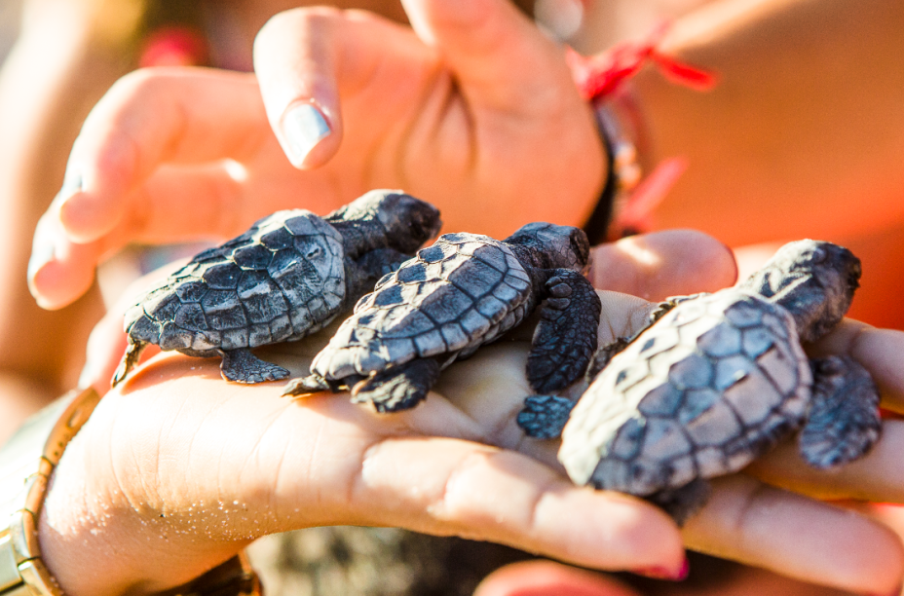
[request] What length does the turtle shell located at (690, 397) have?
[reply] 3.9 centimetres
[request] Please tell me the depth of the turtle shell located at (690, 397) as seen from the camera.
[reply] 11.6 centimetres
